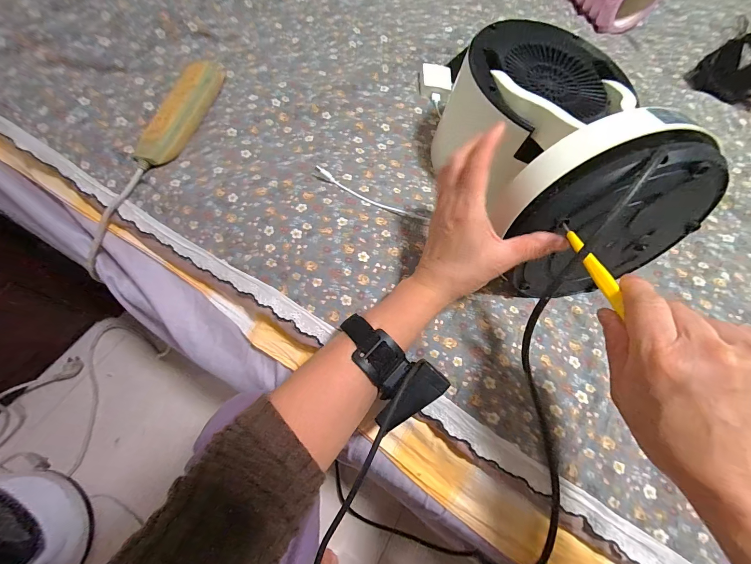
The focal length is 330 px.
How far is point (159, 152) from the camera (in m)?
0.41
